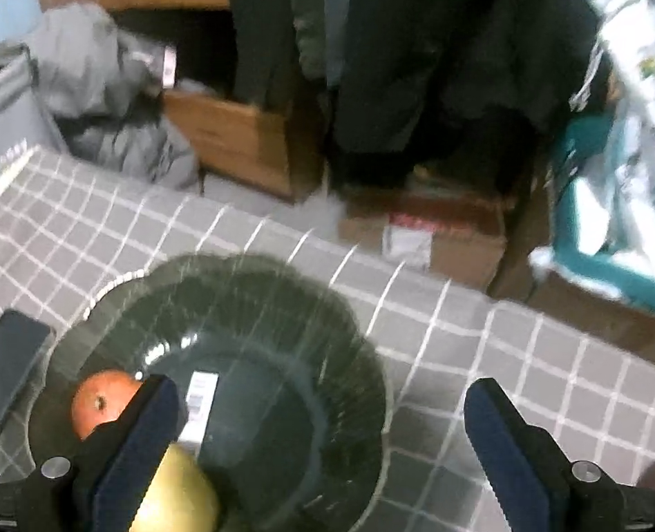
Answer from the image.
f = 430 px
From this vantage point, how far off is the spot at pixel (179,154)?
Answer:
The depth is 0.861 m.
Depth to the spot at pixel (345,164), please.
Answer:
That's 0.758 m.
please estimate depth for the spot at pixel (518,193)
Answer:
It's 0.675 m away.
